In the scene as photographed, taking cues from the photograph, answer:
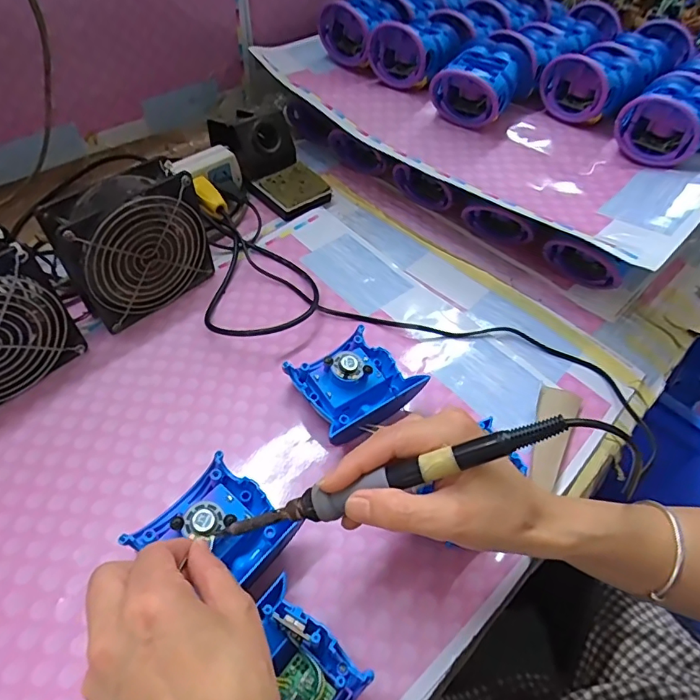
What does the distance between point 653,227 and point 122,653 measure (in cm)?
50.0

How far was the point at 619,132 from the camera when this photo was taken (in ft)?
1.74

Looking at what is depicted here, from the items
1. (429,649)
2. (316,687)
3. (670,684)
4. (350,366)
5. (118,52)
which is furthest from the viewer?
(118,52)

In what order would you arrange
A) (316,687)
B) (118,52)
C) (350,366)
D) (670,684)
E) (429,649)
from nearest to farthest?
(316,687) < (429,649) < (350,366) < (670,684) < (118,52)

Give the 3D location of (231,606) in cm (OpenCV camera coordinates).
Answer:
(-5.7, 12.3, 23.4)

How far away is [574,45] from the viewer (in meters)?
0.62

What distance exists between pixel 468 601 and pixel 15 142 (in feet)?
2.06

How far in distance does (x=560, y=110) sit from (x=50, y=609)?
2.230 feet

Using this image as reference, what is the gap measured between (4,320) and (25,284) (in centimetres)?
3.2

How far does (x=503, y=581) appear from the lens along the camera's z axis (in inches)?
12.56

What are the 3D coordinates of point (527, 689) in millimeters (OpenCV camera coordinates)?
(184, 351, 504)

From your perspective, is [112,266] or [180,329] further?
[180,329]

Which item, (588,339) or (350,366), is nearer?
(350,366)

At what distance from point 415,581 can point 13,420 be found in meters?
0.34

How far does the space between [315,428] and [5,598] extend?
23.2cm

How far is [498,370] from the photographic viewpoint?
17.44 inches

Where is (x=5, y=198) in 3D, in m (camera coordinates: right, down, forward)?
(-0.375, -0.165, 0.530)

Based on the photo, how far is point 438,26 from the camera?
588 millimetres

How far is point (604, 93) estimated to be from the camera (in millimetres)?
530

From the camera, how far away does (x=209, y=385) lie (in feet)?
1.38

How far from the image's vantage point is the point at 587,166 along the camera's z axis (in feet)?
1.77

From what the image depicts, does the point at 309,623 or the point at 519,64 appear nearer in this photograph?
the point at 309,623

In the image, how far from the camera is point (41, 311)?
386 millimetres
